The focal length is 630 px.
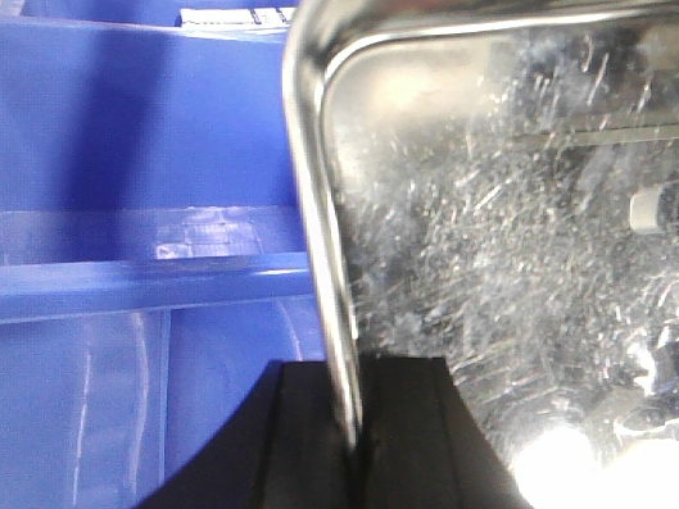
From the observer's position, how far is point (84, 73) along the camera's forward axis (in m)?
0.510

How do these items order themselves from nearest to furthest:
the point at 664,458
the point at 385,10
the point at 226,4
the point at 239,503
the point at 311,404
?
1. the point at 239,503
2. the point at 311,404
3. the point at 385,10
4. the point at 664,458
5. the point at 226,4

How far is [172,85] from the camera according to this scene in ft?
1.756

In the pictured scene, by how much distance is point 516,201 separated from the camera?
14.8 cm

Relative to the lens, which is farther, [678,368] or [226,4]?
[226,4]

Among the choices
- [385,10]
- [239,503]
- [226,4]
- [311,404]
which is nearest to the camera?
[239,503]

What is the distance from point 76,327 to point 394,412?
0.225 m

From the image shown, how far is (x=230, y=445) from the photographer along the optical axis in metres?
0.088

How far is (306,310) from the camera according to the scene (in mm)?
320

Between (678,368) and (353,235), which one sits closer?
(353,235)

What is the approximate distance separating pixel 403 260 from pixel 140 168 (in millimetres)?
472

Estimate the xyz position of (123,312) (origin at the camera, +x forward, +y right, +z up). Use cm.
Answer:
(27.3, -9.1, -2.4)

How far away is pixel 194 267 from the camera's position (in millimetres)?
274

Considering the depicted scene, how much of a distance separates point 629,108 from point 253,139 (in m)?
0.460

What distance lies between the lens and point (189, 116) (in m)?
0.554

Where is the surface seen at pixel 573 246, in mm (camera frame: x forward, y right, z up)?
(152, 56, 2)

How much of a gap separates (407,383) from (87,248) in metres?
0.495

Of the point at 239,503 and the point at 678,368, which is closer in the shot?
the point at 239,503

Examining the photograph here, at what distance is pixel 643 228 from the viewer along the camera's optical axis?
0.161m

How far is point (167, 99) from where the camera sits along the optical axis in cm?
54.1

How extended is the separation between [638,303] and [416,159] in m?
0.071

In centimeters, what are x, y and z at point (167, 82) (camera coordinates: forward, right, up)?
(53.2, -14.5, 14.5)

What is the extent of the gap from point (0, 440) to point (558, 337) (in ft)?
0.821
